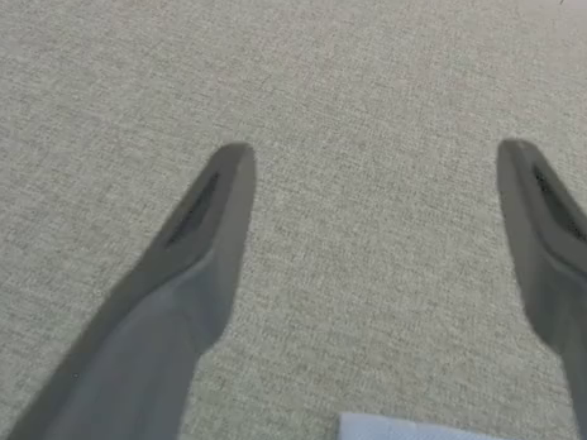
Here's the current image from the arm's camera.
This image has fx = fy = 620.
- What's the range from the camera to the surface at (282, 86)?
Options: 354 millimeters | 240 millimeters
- 240 millimeters
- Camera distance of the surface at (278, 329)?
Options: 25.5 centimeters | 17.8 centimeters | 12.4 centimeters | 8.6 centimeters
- 17.8 centimeters
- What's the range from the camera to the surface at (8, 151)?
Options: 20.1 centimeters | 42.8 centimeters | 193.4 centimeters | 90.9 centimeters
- 20.1 centimeters
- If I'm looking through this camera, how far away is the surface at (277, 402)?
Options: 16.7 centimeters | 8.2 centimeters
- 16.7 centimeters
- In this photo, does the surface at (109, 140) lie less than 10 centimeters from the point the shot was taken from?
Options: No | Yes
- No
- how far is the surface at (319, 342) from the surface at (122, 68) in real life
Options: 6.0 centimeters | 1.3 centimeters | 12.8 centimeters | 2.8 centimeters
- 12.8 centimeters
